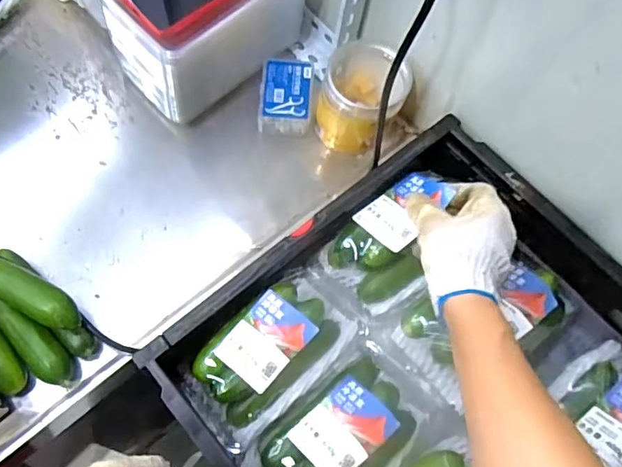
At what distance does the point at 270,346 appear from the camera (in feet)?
1.56

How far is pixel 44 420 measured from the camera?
466 millimetres

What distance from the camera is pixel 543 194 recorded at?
558 millimetres

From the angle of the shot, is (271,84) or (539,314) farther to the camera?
(271,84)

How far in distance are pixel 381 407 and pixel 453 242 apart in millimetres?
152

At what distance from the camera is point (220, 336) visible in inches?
19.13

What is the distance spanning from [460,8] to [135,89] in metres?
0.37

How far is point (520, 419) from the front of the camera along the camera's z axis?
0.37 metres

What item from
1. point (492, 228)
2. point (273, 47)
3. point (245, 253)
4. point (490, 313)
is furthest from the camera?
point (273, 47)

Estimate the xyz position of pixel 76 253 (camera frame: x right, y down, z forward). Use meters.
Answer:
(-0.257, 0.022, 0.537)

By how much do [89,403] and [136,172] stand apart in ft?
0.85

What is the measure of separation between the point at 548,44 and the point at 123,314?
444mm

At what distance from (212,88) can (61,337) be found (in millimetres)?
366

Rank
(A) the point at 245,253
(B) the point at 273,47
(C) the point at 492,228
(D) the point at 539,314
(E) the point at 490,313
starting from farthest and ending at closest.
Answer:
(B) the point at 273,47
(A) the point at 245,253
(D) the point at 539,314
(C) the point at 492,228
(E) the point at 490,313

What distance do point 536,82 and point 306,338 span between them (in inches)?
11.52

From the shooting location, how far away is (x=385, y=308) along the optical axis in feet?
1.75

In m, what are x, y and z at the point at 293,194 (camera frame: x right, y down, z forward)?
(-0.025, -0.042, 0.600)

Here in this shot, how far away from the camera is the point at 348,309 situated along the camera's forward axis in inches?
21.12

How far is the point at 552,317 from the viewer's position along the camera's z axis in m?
0.54

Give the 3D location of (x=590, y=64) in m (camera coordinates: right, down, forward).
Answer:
(0.203, -0.125, 0.459)

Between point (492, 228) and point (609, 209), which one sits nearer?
point (492, 228)

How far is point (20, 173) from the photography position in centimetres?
56.4
